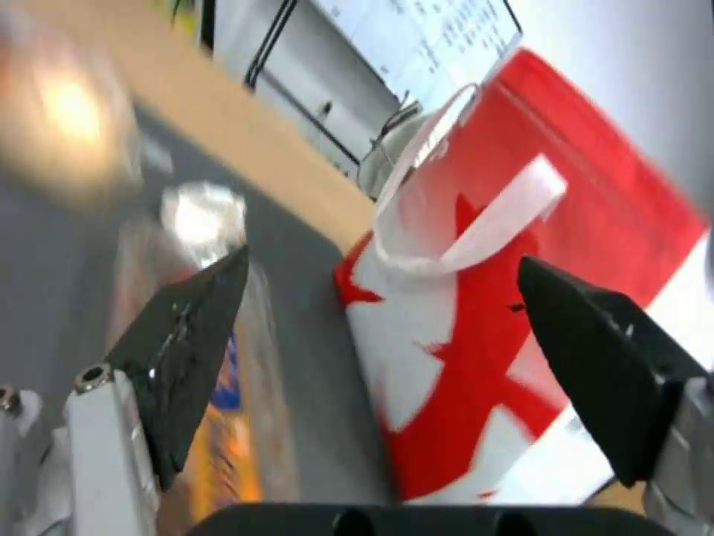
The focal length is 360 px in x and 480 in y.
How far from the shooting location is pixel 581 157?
0.763 feet

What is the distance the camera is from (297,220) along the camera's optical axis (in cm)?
47.9

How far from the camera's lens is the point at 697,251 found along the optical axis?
215 mm

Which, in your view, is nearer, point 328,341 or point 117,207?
point 117,207

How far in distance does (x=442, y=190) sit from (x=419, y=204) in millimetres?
25

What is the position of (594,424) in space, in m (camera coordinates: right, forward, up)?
(0.063, 0.094, -0.031)

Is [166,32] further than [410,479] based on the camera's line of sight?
Yes

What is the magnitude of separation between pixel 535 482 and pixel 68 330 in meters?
0.323

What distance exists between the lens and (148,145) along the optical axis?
0.319 m

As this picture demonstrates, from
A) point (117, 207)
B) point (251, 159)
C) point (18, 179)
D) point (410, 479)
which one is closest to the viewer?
point (18, 179)

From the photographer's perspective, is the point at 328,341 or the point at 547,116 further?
the point at 328,341

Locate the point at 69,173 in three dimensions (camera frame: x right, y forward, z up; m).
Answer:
(-0.196, 0.243, 0.049)

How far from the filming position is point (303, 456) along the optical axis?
11.22 inches

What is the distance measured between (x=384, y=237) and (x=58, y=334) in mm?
240

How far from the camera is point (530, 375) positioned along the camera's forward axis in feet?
0.822

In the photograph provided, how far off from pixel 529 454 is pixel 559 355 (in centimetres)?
18.4

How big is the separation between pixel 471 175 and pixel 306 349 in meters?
0.195

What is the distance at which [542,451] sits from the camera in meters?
0.260

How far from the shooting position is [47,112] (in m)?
0.231

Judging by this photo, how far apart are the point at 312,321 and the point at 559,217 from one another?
0.807ft

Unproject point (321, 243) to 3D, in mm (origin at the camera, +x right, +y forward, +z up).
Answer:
(-49, 501, 28)

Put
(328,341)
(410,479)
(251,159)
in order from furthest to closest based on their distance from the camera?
(251,159)
(328,341)
(410,479)

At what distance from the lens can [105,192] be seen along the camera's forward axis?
10.20 inches
